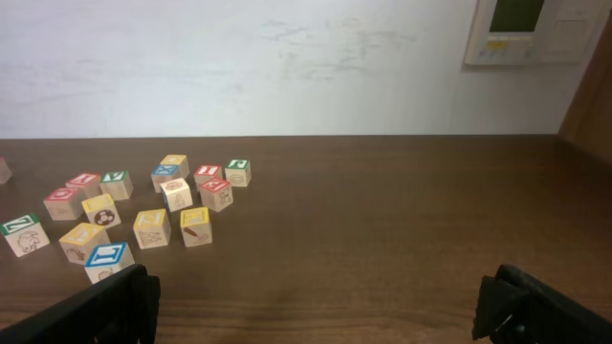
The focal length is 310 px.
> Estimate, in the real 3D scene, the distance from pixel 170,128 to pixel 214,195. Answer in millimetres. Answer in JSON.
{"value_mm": 291}
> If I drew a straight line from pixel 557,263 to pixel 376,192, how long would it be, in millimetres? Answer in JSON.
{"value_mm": 220}
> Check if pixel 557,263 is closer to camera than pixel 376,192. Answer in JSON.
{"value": true}
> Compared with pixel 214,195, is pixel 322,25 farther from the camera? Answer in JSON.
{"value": true}
